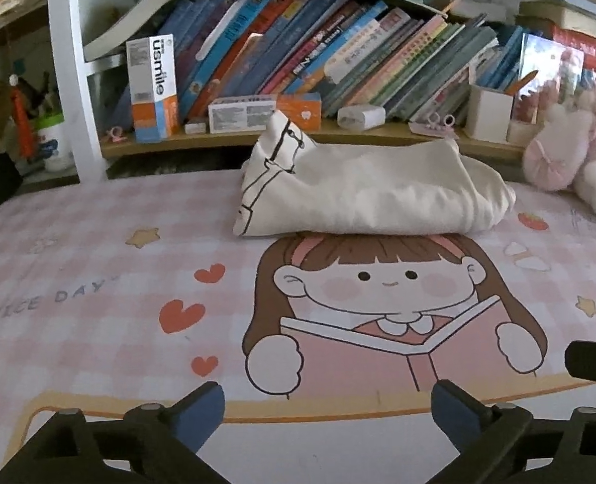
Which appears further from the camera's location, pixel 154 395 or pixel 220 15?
pixel 220 15

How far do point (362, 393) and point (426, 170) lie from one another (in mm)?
232

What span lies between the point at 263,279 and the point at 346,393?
0.370 ft

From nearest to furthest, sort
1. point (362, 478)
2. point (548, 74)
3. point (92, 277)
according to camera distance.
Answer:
point (362, 478) < point (92, 277) < point (548, 74)

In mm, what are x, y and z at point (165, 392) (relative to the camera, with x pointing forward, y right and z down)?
(191, -77, 82)

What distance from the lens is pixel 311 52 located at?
0.454 m

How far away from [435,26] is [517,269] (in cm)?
35.6

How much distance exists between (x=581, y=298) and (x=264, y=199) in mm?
276

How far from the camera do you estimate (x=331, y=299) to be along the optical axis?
25.4 centimetres

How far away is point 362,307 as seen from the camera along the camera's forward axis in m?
0.246

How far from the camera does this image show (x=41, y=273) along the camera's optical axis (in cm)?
29.7

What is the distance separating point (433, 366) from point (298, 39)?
1.423 feet

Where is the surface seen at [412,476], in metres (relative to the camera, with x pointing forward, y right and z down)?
(0.142, 0.052, 0.106)

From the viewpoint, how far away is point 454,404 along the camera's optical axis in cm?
10.5

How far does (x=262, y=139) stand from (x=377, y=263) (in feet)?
0.575

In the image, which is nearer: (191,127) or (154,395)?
(154,395)

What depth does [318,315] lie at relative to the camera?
0.789 feet

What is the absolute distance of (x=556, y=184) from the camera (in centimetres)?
39.9

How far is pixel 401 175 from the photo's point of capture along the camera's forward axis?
333mm

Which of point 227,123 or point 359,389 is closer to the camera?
point 359,389

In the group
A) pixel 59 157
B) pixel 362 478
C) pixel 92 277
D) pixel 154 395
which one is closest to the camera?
pixel 362 478

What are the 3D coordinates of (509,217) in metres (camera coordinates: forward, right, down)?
(0.354, 0.222, -0.032)

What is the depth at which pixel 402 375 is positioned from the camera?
19.6 centimetres
